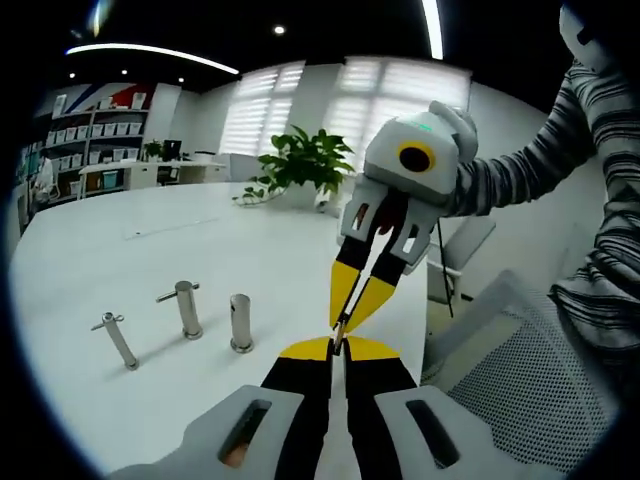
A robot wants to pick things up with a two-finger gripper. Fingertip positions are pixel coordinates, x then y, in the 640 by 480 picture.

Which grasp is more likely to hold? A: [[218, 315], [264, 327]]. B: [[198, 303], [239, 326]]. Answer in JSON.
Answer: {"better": "A", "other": "finger_hits_object"}

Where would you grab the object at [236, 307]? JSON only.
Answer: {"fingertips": [[222, 310], [259, 336]]}

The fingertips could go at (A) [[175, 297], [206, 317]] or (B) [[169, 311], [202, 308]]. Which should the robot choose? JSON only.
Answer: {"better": "A", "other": "finger_hits_object"}

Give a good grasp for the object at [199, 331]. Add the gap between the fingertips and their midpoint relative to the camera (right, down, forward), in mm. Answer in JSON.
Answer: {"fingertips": [[172, 304], [200, 316]], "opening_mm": 38, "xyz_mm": [-153, 68, 175]}

